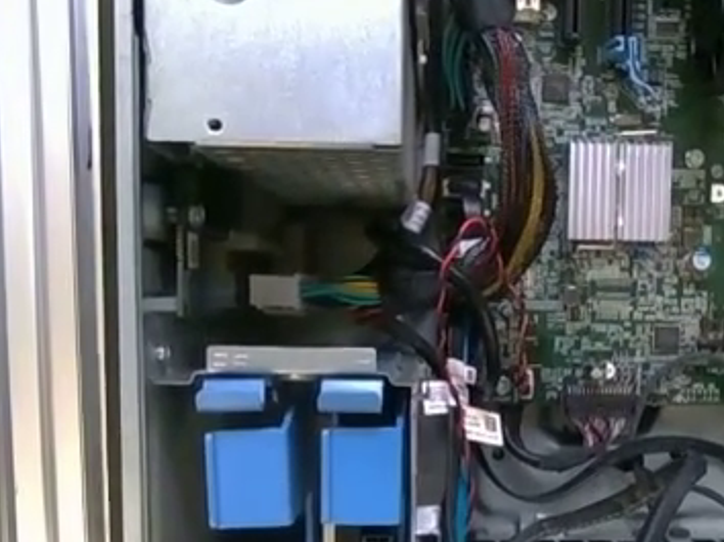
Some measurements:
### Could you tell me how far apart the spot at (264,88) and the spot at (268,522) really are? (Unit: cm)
11.1 cm

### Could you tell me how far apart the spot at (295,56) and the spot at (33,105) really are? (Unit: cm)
21.2 cm

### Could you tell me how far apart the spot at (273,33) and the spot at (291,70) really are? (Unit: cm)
1.0 cm

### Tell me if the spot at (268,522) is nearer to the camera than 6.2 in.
no

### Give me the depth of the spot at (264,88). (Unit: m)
0.208 m

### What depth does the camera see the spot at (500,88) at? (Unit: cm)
28.1 cm

